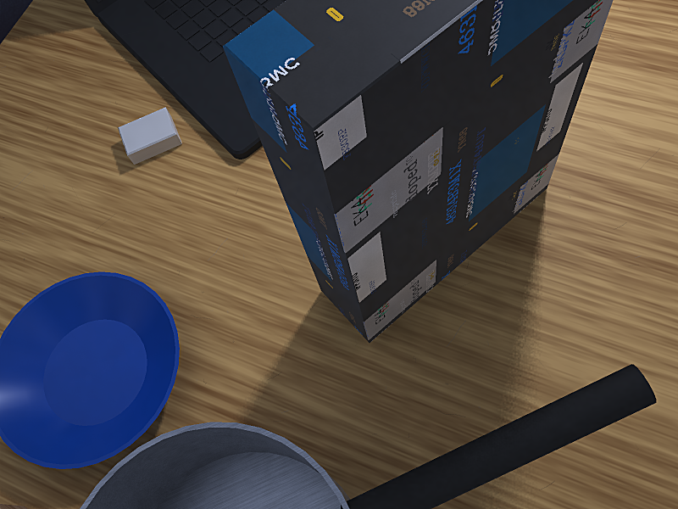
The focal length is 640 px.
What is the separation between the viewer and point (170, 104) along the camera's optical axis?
59.0cm

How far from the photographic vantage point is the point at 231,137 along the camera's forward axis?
55.2 centimetres

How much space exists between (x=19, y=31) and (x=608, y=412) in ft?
2.103

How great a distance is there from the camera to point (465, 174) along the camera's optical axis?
14.36 inches

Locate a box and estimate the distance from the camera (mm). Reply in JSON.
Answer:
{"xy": [410, 130], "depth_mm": 281}

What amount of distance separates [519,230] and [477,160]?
0.153 meters

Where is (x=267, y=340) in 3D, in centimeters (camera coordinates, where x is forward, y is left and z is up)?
(48.6, 5.4, -6.5)

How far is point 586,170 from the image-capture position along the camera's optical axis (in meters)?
0.513

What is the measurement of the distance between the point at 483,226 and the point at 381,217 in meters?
0.160

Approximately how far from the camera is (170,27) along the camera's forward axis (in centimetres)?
61.3

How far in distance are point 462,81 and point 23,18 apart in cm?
55.9

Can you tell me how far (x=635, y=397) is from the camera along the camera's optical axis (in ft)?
1.056

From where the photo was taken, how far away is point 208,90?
0.576m

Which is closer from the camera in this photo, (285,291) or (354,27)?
(354,27)

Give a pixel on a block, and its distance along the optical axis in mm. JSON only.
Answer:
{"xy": [149, 136], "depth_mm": 557}

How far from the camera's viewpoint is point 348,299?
418mm

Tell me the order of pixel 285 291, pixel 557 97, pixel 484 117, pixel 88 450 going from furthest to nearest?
pixel 285 291
pixel 88 450
pixel 557 97
pixel 484 117

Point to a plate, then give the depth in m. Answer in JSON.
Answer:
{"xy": [86, 370], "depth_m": 0.490}

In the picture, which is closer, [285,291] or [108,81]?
[285,291]

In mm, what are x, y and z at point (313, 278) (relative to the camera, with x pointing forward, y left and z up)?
(503, 20, -19)
